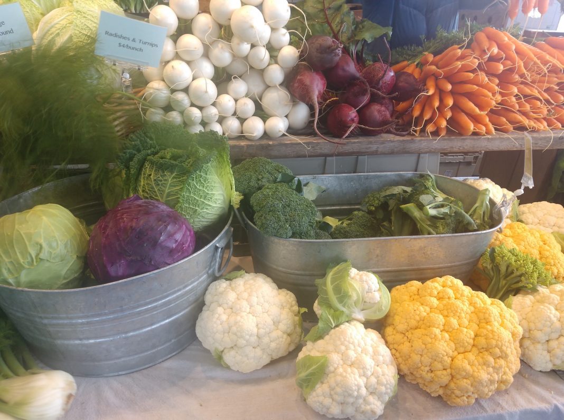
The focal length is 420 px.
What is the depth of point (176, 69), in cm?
82.7
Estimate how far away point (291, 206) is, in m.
0.73
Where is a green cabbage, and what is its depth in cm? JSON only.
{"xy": [180, 172], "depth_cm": 70.0}
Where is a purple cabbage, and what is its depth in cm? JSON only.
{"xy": [138, 240], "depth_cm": 61.0}
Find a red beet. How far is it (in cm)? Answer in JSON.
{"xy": [308, 89], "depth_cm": 88.8}
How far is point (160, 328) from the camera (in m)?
0.67
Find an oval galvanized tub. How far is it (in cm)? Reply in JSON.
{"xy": [368, 251], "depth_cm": 72.3}
